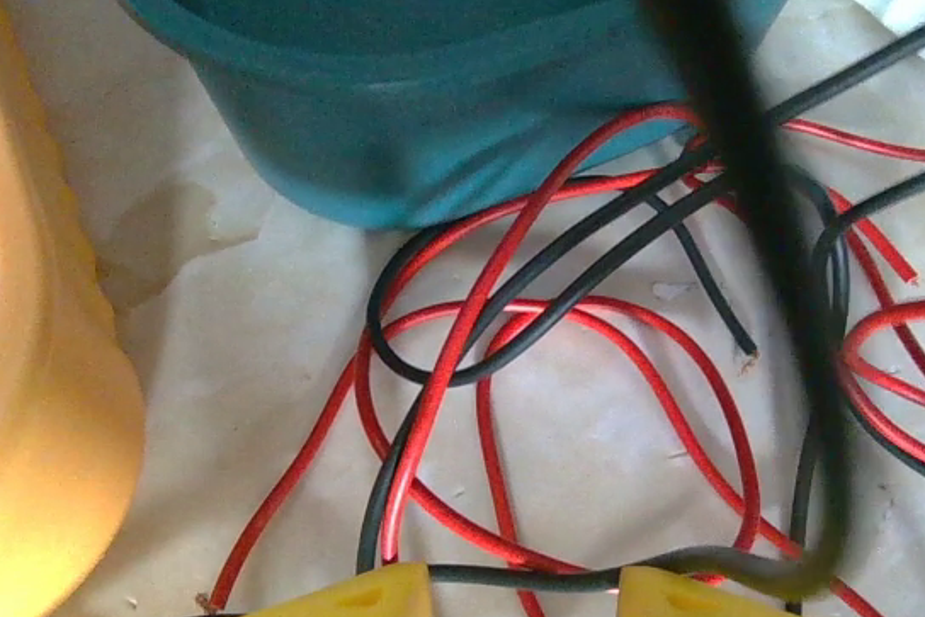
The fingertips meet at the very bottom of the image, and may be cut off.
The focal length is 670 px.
Depth-wise, along the approach, the teal bin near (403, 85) lies in front of the fingers by 1.7 in.
I need to move sideways to line up with the teal bin, and the move is 0.8 in left.
